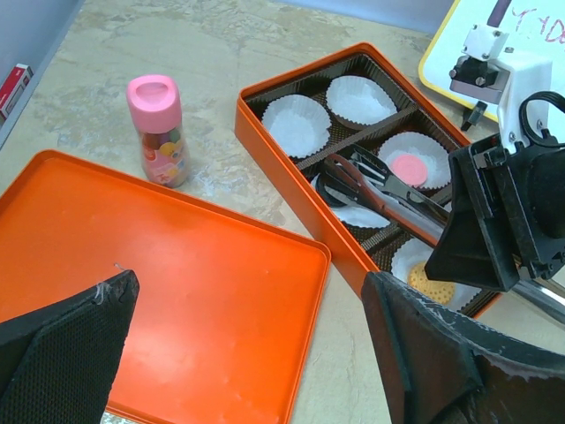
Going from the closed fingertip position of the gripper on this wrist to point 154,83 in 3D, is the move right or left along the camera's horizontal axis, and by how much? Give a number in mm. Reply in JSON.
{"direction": "left", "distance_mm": 93}

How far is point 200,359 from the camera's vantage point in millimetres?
329

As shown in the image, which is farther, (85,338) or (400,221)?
(400,221)

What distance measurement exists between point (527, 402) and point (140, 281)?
34.1 centimetres

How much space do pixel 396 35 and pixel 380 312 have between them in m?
0.572

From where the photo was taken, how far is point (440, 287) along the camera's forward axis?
38.2 cm

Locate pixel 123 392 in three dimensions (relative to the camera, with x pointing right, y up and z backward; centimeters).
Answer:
(-13.2, -14.9, -30.9)

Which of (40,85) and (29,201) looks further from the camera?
(40,85)

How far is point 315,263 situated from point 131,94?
0.229 metres

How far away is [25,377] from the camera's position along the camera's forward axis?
8.1 cm

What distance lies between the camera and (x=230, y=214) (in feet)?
1.283

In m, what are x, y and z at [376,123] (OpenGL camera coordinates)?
(0.107, 0.101, -0.434)

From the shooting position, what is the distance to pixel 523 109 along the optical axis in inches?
9.43

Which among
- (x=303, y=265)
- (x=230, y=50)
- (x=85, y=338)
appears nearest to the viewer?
(x=85, y=338)

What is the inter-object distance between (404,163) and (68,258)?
1.223 feet

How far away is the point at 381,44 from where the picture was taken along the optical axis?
0.571 m

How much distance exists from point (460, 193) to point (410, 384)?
0.590 feet

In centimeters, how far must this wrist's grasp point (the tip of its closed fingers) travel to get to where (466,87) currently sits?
20.0

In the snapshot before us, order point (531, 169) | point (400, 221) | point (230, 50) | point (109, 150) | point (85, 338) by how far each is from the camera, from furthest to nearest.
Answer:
point (230, 50) > point (109, 150) > point (400, 221) > point (531, 169) > point (85, 338)

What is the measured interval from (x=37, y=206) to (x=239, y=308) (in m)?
0.225

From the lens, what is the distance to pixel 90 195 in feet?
1.257

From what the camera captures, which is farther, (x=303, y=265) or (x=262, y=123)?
(x=262, y=123)

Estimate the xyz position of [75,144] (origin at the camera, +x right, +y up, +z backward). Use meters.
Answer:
(-0.227, 0.074, -0.411)

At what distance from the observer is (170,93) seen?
0.305 meters

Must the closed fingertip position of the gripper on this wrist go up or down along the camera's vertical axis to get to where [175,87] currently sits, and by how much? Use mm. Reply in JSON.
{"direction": "up", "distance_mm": 127}

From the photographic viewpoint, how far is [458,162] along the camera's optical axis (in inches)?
9.82

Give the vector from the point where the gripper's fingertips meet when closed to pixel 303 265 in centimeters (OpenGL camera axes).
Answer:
(3.0, -2.8, -23.6)
